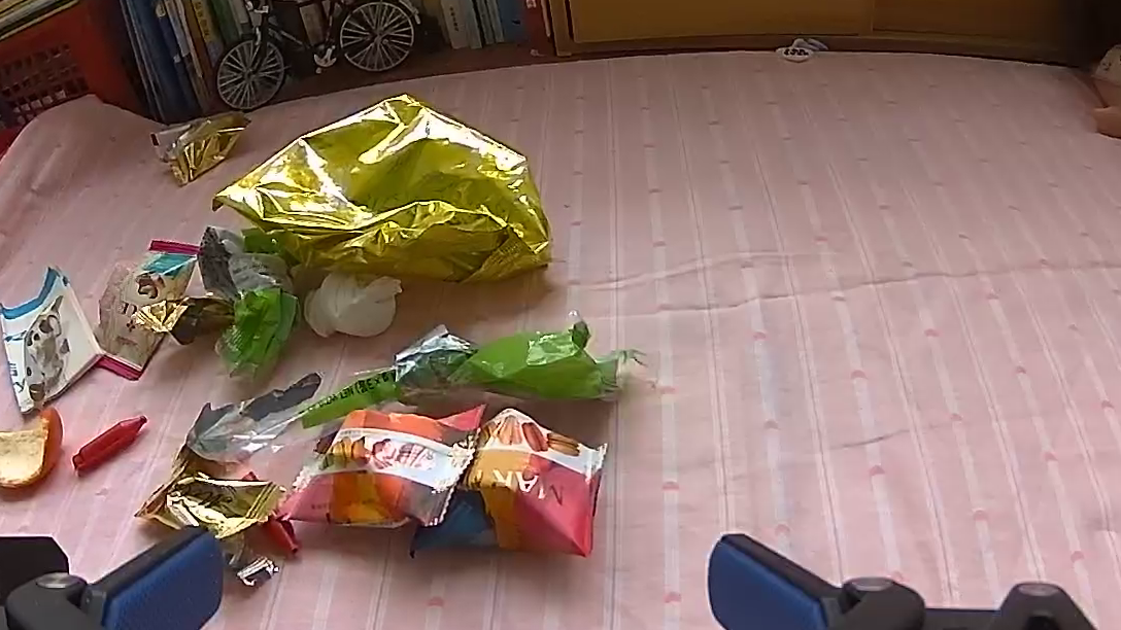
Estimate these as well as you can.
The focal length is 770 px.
**Out of the red cap seen at 107,443 and the blue-white carton scrap seen at 40,342, which is closer in?**
red cap

**Out of the orange peel seen at 18,456 and the gold wrapper seen at 207,503, which is closer in?**
gold wrapper

**Out of the orange snack packet seen at 388,482 and the big crumpled gold foil bag seen at 400,188, which is closer in?**
orange snack packet

**width of the big crumpled gold foil bag seen at 400,188? Give it in cm. Digits only.**
15.7

